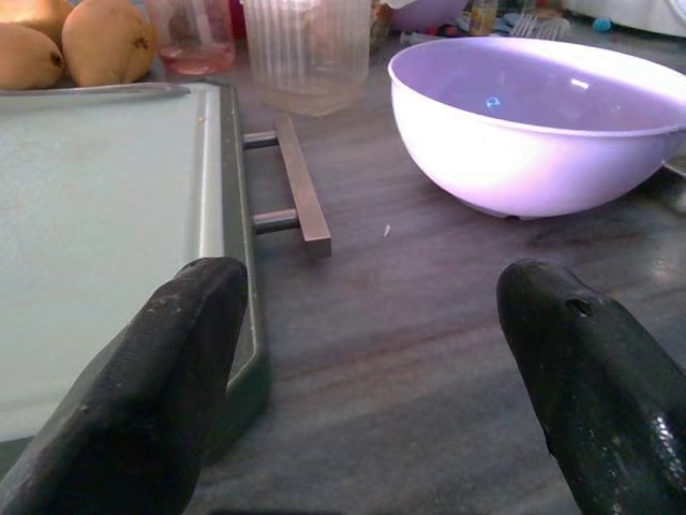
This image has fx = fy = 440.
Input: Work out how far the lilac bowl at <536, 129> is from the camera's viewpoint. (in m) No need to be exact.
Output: The lilac bowl at <536, 129> has a depth from the camera of 0.15 meters.
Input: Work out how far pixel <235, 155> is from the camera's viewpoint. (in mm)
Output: Pixel <235, 155> is at a depth of 218 millimeters.
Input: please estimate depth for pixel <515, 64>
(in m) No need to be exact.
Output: Along the camera's viewing axis, pixel <515, 64> is 0.25 meters out.
